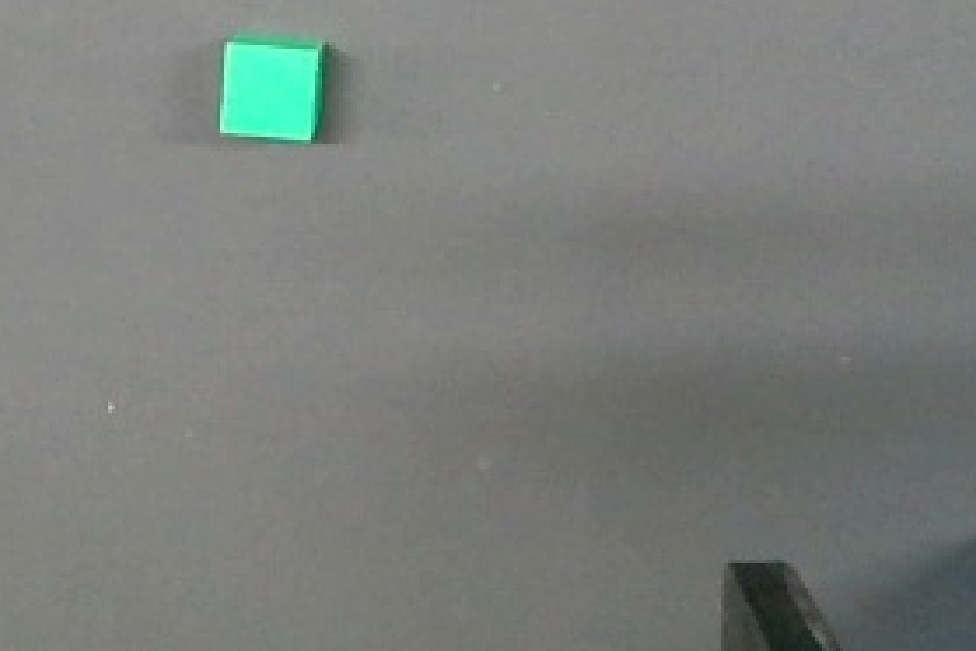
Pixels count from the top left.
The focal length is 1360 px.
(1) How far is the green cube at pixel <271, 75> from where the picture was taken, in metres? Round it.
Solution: Its depth is about 0.52 metres.
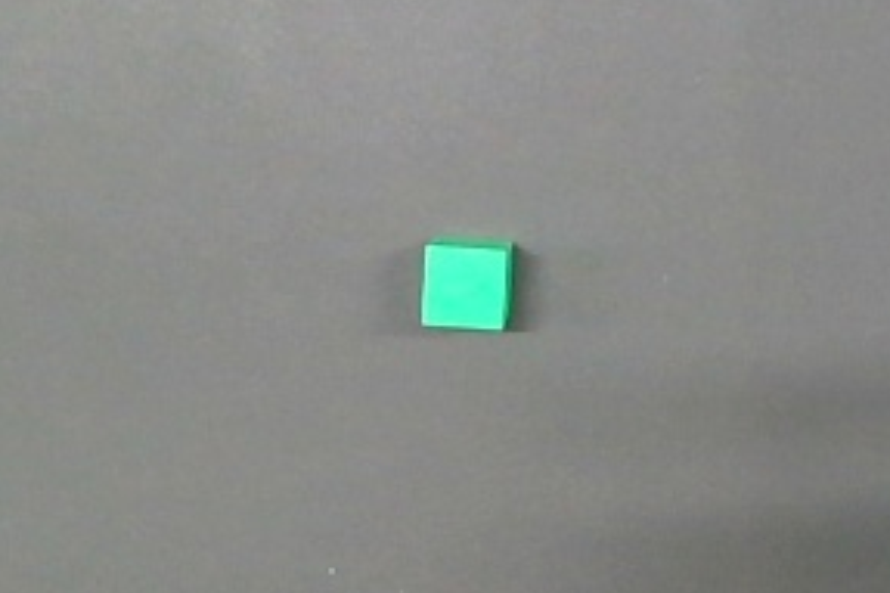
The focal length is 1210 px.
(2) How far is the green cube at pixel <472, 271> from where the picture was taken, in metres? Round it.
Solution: Its depth is about 0.52 metres.
